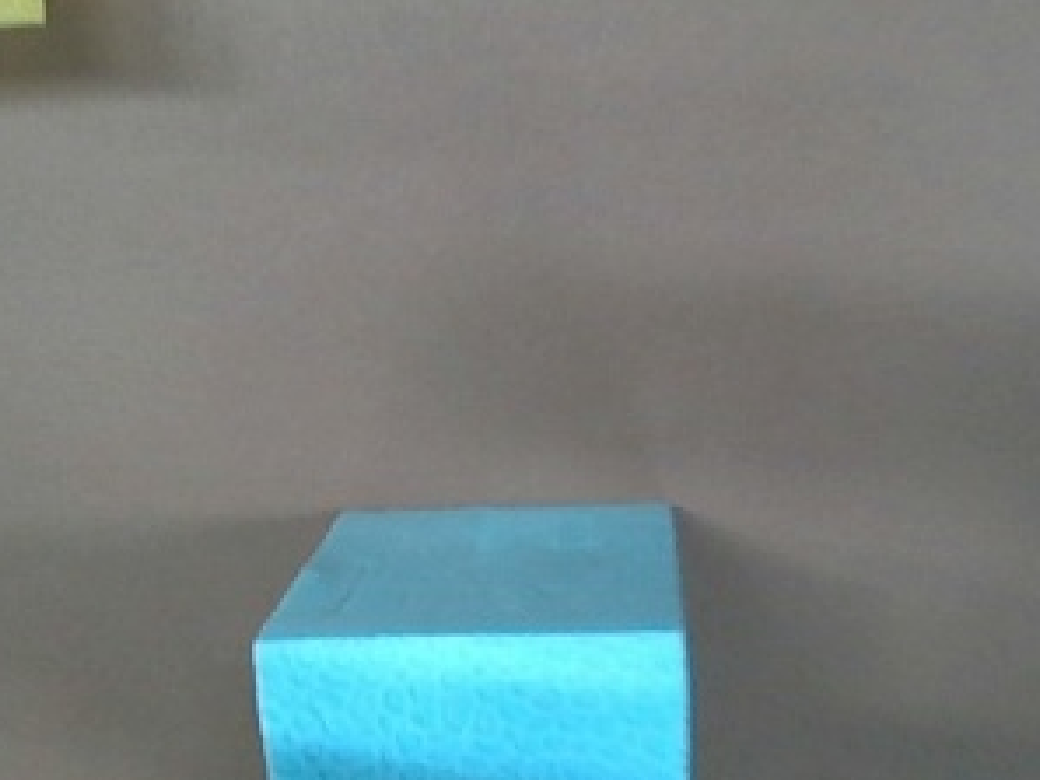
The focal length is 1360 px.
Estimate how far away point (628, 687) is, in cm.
18.0
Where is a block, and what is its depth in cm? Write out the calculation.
Location: (470, 669)
Edge pixels: (271, 778), (687, 766)
Span in pixels = sqrt((687 - 271)^2 + (778 - 766)^2) = 416 px
True span ≈ 5.7 cm
Distance = focal length * true span / span in pixels = 1360 * 5.7 / 416 = 18.6 cm
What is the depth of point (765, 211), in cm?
23.1
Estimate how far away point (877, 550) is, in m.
0.240
